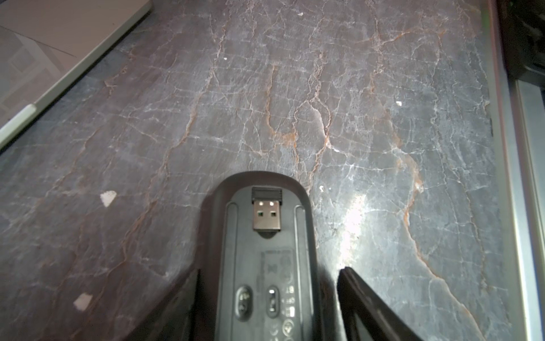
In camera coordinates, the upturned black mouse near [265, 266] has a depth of 8.1 centimetres.
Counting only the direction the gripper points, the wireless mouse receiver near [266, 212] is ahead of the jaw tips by 0.9 centimetres.
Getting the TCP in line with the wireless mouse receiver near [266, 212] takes 0.2 centimetres to the left and 3.0 centimetres up.
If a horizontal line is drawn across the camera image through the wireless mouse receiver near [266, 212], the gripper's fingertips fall below it.
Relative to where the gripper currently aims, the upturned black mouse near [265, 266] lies 0.2 centimetres to the left and 1.7 centimetres up.
